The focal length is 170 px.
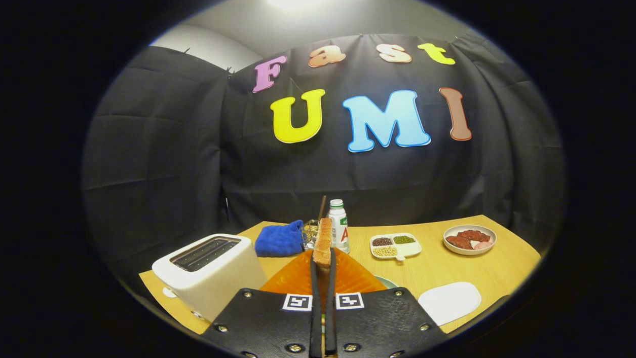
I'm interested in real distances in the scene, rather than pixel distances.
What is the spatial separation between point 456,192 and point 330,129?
66.2 centimetres

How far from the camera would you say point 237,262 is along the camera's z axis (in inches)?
9.05

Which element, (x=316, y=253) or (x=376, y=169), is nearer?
(x=316, y=253)

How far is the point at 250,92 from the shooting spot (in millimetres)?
887

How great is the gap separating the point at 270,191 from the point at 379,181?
0.554m

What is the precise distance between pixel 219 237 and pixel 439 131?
0.854 m

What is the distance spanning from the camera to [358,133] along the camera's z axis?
66.8 cm

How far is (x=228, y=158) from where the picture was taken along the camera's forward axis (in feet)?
3.139

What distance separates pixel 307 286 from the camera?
0.077m

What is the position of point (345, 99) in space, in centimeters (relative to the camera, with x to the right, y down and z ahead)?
(12.2, -42.7, 68.1)

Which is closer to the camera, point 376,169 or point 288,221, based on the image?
point 376,169

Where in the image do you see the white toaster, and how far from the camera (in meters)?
(211,272), 0.171 meters

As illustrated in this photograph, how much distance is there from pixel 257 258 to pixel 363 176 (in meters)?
0.533

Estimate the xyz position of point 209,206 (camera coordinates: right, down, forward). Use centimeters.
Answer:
(-70.4, 19.1, 89.0)

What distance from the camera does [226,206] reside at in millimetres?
1037

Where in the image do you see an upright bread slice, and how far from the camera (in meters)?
(323, 242), 0.134 meters

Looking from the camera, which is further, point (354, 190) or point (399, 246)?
point (354, 190)

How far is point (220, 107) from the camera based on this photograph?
0.938m

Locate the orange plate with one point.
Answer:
[350, 279]

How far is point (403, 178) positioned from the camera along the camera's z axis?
2.002 feet
